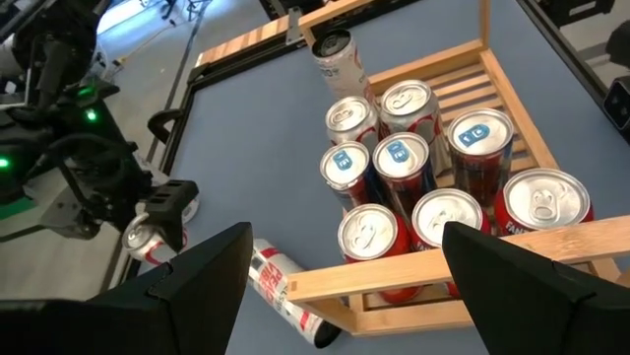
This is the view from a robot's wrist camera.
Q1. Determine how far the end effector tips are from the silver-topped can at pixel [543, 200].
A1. About 20.5 cm

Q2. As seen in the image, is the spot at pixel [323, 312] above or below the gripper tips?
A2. Below

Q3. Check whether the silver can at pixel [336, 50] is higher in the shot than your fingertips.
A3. Yes

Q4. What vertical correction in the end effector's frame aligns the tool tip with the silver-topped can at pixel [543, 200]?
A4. Down by 4.0 cm

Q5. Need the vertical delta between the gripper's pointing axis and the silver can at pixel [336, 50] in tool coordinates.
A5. Up by 7.2 cm

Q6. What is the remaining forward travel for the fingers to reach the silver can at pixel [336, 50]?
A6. About 33.1 cm

